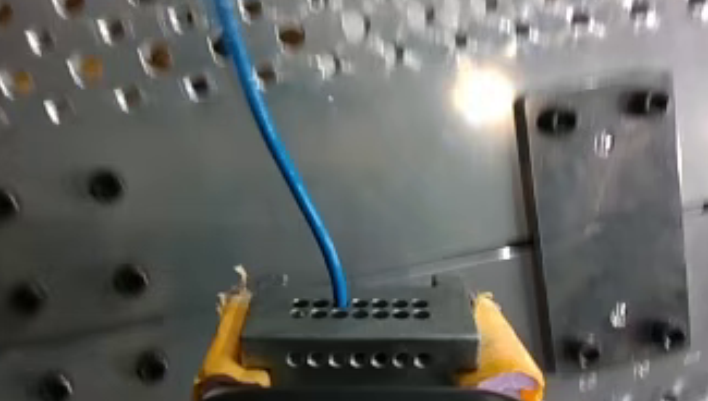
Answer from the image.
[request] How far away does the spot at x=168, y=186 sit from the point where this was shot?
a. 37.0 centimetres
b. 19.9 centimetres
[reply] b. 19.9 centimetres
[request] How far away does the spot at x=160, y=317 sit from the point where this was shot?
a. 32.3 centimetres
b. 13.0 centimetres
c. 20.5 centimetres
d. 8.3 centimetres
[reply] c. 20.5 centimetres
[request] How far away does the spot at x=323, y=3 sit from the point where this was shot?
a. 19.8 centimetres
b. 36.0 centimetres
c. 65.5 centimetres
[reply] a. 19.8 centimetres
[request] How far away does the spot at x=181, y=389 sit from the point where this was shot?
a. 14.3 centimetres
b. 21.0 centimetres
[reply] b. 21.0 centimetres
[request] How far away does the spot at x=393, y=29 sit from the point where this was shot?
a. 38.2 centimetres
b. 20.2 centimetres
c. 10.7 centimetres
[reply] b. 20.2 centimetres
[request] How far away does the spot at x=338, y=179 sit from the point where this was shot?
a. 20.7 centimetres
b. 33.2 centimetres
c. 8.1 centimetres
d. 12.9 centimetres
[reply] a. 20.7 centimetres
